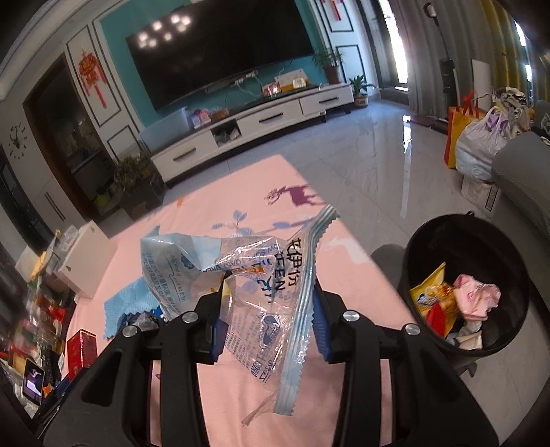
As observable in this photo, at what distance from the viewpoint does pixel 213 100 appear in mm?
1708

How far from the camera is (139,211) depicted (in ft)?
5.38

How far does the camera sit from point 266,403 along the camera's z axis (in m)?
0.16

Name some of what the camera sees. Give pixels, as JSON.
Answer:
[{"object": "black trash bin", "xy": [468, 285]}, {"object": "clear plastic bread wrapper", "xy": [241, 272]}]

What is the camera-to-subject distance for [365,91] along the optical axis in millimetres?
1930

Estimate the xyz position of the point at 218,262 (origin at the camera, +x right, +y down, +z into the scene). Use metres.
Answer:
(-0.026, 0.019, 0.101)

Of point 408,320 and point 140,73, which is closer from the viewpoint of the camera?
point 408,320

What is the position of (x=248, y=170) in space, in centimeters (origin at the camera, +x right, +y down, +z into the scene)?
(-6.4, -14.2, 55.2)

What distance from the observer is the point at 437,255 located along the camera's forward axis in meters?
0.26

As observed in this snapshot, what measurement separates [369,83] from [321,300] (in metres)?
2.74

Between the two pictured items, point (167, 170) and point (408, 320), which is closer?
point (408, 320)

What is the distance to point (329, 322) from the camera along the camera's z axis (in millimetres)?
70

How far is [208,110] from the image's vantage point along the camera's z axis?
5.460 feet

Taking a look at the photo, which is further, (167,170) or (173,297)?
(167,170)

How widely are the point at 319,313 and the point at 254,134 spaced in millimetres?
1880

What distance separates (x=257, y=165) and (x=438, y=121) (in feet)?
5.70

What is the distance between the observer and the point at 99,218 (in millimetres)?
2186

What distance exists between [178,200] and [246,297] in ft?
1.76
